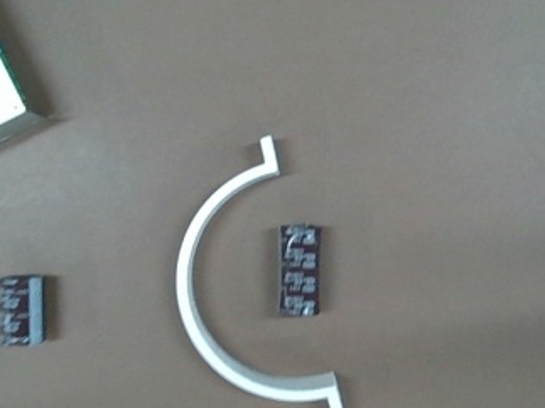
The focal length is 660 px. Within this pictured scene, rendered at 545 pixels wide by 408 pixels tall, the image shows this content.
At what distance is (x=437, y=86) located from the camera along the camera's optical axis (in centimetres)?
46.5

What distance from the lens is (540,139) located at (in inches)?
18.26

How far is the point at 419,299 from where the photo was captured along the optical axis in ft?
1.528

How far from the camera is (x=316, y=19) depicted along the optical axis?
1.532ft

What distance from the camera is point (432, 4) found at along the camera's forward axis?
465 mm

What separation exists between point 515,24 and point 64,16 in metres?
0.318

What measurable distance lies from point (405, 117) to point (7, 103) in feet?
0.883

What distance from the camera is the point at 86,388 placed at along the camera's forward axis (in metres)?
0.472

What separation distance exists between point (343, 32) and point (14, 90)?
225 mm

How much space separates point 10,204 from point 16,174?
0.022 meters

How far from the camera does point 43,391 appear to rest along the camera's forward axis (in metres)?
0.472

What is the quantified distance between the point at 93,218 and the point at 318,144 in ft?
0.553

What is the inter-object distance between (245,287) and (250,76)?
0.491ft

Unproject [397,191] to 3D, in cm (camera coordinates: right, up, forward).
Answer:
(8.9, 0.9, 46.6)

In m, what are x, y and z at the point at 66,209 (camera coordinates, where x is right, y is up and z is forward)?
(-0.147, -0.005, 0.471)

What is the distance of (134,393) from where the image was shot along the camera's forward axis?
0.471 meters

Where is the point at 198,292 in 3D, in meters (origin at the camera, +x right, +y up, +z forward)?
(-0.053, -0.064, 0.469)

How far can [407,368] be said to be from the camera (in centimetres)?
46.6
